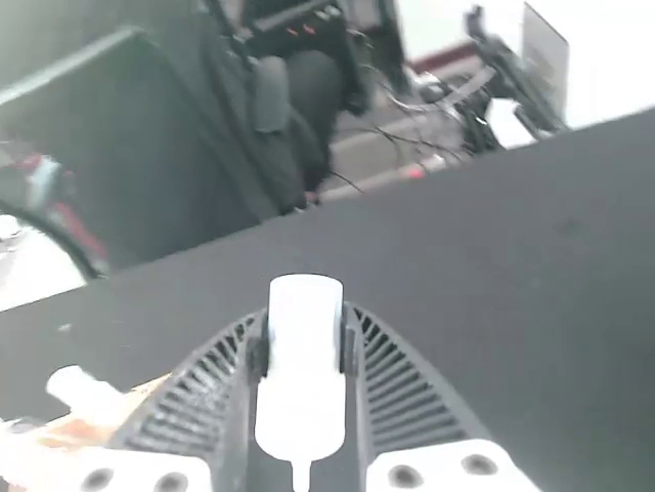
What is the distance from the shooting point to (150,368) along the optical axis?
17.24 inches

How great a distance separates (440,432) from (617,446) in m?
0.273

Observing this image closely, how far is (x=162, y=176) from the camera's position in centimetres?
72.2

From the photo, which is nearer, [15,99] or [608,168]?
[608,168]

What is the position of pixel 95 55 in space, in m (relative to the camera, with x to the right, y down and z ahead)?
(-0.269, -0.220, 0.553)

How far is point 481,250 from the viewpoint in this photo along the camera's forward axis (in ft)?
1.286

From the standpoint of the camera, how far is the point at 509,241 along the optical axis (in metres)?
0.388

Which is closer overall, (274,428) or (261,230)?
(274,428)

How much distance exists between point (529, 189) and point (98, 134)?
54.7cm

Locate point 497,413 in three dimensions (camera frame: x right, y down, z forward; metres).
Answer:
(0.121, 0.118, 0.319)

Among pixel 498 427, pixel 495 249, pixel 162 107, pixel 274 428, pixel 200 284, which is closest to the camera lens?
pixel 274 428

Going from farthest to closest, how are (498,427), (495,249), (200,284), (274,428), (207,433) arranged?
(200,284) > (495,249) > (498,427) > (274,428) > (207,433)

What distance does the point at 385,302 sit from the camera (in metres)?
0.395

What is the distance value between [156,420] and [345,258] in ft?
1.146

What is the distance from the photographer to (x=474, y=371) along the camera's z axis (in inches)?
13.37

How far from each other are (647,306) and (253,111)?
68.3cm

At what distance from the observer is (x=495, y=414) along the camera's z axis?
12.55 inches

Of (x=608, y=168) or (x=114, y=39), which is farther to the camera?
(x=114, y=39)

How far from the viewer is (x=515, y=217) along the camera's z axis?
39.8 centimetres

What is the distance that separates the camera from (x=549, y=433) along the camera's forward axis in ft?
0.991

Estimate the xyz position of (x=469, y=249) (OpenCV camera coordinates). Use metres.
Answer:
(0.126, 0.007, 0.396)

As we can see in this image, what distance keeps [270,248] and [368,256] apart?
0.349 ft

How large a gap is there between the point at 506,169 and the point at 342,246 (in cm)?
16.7
